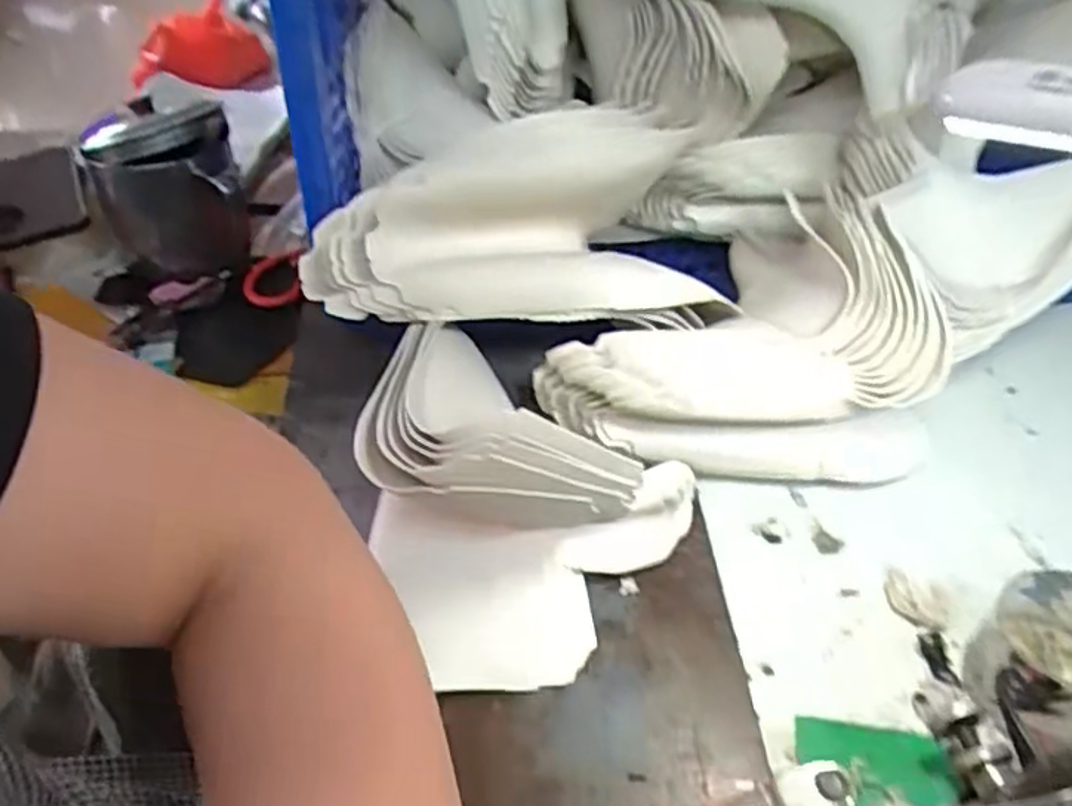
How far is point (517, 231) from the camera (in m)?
0.431
